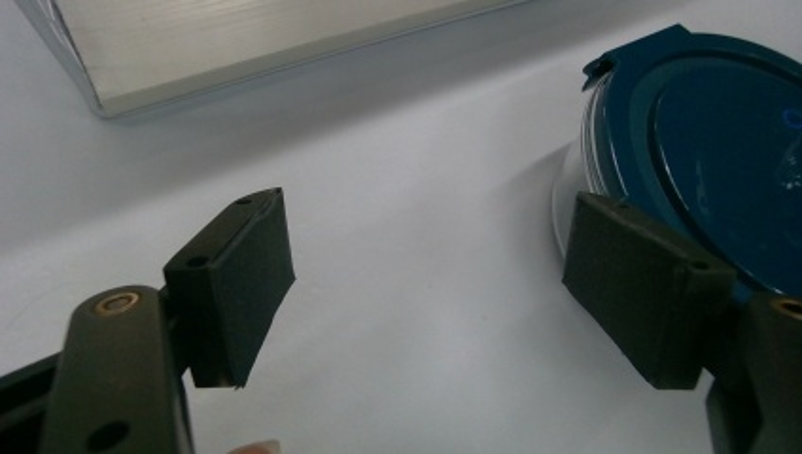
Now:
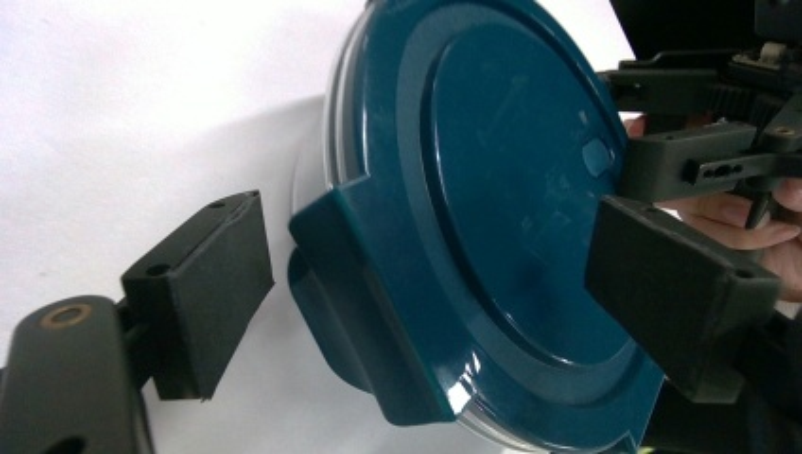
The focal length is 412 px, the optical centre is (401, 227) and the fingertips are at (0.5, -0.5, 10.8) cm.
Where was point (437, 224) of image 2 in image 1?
[682, 222]
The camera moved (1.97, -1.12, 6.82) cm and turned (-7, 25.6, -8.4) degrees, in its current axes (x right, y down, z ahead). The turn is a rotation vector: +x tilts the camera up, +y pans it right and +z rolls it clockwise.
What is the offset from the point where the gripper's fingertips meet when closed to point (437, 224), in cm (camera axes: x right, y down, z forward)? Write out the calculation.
In image 1: (682, 222)
Lens distortion: small, but the parallax is too slight for a reliable depth
Depth by eye: about 9.2 cm
Right of the camera = (x - centre x) * depth / focal length = (437 - 401) * 9.2 / 412 = 0.8 cm
Down from the camera = (y - centre y) * depth / focal length = (224 - 227) * 9.2 / 412 = -0.1 cm
From the fingertips = (right, down, depth) - fingertips = (0.8, -0.1, 9.2) - (0.5, -0.5, 10.8) = (0.3, 0.4, -1.6) cm
Between the fingers? yes
